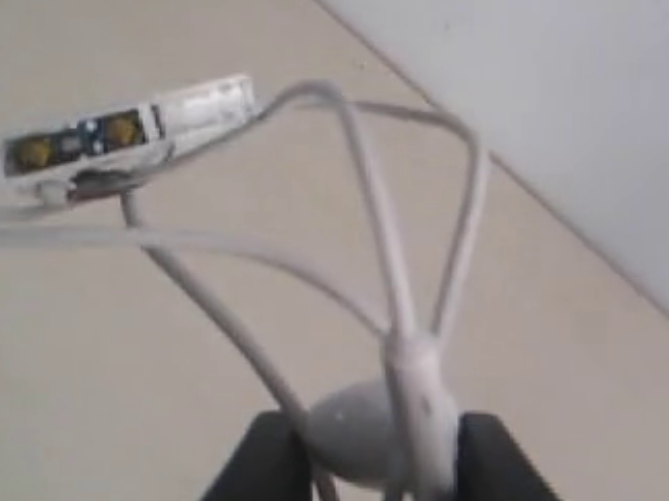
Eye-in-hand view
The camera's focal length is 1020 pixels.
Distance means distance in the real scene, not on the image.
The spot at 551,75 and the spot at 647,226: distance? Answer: 8.1 cm.
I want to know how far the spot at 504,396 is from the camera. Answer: 42.9 cm.
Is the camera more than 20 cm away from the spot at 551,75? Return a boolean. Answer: True
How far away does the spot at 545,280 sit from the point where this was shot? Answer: 47.0 cm.
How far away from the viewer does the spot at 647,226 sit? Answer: 46.0 cm.
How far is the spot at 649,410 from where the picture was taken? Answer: 44.1 cm.
